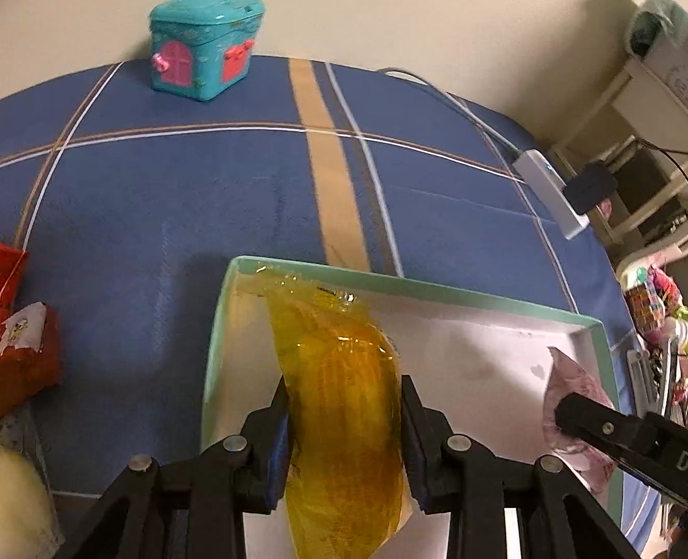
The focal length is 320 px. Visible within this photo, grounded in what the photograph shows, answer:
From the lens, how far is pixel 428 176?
26.2 centimetres

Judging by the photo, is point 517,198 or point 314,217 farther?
point 517,198

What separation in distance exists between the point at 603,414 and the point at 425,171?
0.23m

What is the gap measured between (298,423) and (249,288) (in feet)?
0.27

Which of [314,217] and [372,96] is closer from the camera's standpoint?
[314,217]

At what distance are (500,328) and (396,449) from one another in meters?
0.15

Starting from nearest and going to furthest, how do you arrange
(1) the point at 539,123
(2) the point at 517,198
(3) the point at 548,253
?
(3) the point at 548,253 → (2) the point at 517,198 → (1) the point at 539,123

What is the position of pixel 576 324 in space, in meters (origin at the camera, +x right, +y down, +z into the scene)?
(0.206, 0.036, 0.224)

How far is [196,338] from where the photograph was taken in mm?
140

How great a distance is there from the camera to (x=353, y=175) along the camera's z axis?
22.8 cm

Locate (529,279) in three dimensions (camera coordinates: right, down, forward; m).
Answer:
(0.165, -0.003, 0.249)

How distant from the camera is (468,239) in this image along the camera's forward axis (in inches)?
9.42

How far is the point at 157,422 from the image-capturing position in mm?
115

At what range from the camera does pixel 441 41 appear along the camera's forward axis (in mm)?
322

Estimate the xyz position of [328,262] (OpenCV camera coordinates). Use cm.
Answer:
(-0.9, -1.0, 18.5)

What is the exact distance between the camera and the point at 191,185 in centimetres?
17.9

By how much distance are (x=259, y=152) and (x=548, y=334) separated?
267 mm

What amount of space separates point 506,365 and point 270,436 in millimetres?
177

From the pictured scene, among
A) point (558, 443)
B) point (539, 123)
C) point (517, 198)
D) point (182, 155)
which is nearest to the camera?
point (558, 443)

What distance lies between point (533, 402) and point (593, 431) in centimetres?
9.9

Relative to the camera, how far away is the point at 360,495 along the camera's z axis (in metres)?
0.08

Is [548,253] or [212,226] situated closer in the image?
[212,226]

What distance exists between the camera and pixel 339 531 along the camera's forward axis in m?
0.08
